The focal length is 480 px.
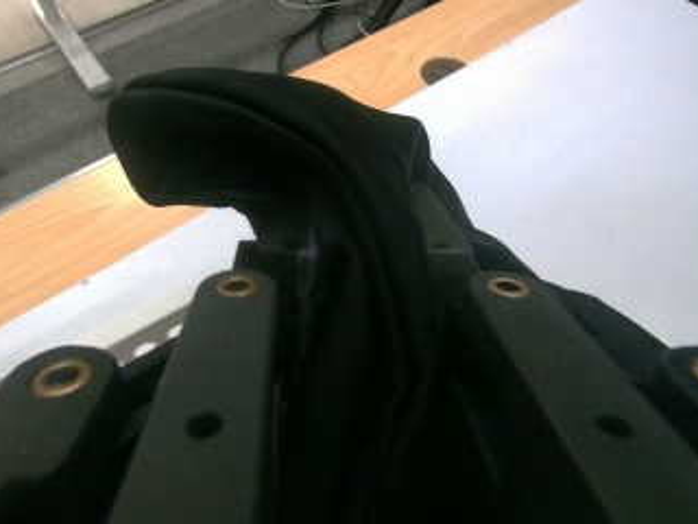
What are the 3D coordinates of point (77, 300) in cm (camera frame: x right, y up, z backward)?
(-16.7, -2.3, -27.9)

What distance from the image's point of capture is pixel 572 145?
37.4 centimetres

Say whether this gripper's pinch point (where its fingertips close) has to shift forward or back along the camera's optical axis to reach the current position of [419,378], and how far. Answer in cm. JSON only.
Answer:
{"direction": "back", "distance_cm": 2.7}

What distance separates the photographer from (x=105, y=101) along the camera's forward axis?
131.0 centimetres

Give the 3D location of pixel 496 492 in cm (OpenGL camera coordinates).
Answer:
(2.0, -3.1, -6.5)

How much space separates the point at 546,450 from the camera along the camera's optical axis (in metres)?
0.06

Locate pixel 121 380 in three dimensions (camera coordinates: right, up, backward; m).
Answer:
(-0.033, -0.017, -0.065)

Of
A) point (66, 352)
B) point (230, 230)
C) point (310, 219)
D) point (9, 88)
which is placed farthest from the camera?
point (9, 88)

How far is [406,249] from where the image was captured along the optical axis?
0.09 m

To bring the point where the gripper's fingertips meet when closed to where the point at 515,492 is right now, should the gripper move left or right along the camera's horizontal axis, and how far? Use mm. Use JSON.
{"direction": "right", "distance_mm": 24}

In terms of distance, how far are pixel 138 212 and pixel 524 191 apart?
10.88 inches

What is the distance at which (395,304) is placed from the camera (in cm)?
8.4

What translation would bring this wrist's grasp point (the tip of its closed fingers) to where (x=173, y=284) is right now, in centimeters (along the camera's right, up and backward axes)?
(-10.3, -1.8, -17.3)

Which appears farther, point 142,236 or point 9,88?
point 9,88

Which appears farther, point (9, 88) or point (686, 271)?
point (9, 88)

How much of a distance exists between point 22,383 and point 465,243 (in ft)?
0.25

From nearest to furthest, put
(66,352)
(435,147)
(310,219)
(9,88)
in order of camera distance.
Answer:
(66,352) < (310,219) < (435,147) < (9,88)

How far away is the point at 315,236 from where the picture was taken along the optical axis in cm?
8.9

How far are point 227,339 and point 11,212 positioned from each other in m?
0.34

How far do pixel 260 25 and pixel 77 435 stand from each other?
5.594 ft

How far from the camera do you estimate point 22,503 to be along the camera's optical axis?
0.149ft

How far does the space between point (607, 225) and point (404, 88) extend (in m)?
0.20

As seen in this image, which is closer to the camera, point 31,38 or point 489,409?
point 489,409

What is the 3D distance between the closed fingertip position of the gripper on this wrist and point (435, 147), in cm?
27.7

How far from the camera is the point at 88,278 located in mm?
287

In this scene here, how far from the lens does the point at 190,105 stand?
9.3cm

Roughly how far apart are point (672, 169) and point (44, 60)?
163.4 cm
